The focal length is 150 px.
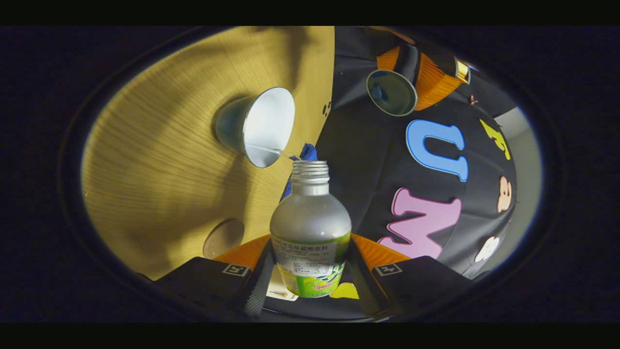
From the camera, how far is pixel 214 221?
0.141 meters

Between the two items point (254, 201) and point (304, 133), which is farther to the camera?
point (304, 133)

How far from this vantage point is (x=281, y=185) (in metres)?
0.354

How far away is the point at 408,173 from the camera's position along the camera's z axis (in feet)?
1.516

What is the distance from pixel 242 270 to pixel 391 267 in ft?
0.306

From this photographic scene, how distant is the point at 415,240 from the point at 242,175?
22.92 inches

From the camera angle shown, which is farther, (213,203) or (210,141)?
(213,203)

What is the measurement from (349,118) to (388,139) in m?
0.216

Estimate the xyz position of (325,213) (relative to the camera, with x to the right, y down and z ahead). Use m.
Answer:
(0.010, 0.022, 0.102)

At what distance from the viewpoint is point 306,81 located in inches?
9.86

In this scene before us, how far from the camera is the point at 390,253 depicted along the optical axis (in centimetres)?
9.0

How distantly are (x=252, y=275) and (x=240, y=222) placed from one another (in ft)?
0.500

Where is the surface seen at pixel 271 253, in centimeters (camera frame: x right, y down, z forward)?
(-3.5, 6.9, 11.5)

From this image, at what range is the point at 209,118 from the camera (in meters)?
0.085

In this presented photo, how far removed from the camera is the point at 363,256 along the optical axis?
0.093 m

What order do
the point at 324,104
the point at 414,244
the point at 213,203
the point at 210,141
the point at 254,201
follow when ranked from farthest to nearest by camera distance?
the point at 324,104
the point at 414,244
the point at 254,201
the point at 213,203
the point at 210,141

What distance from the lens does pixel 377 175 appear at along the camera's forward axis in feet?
1.649

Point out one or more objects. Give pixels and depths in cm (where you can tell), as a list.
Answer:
- teacup [256,127]
- round coaster [224,237]: 16.3 cm
- table [160,174]
- water bottle [310,228]
